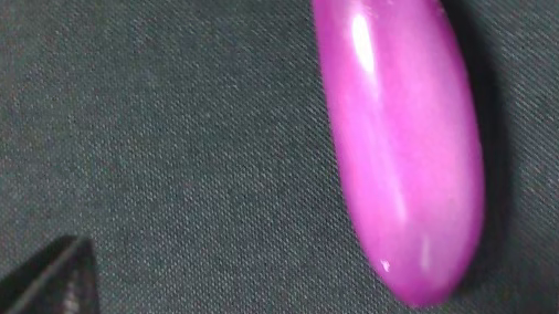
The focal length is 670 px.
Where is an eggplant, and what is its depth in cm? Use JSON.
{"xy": [397, 149], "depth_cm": 21.9}
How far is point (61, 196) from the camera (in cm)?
27.7
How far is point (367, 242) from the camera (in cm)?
23.5
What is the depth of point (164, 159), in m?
0.273
